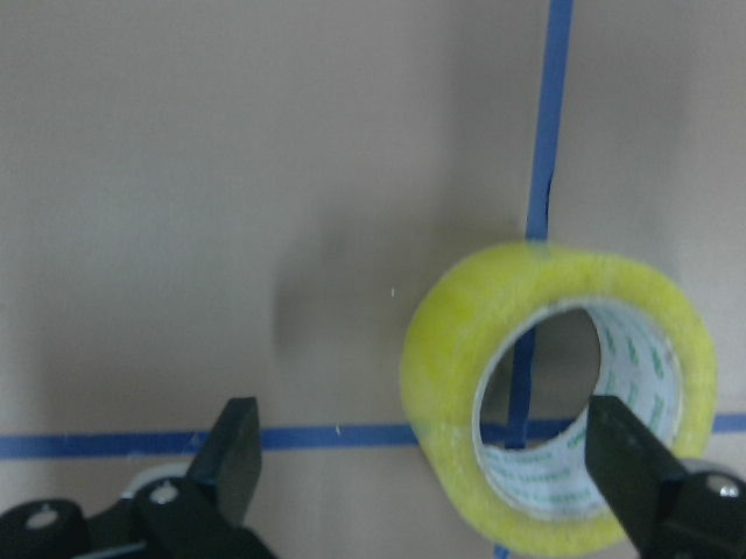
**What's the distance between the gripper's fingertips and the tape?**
3.1 in.

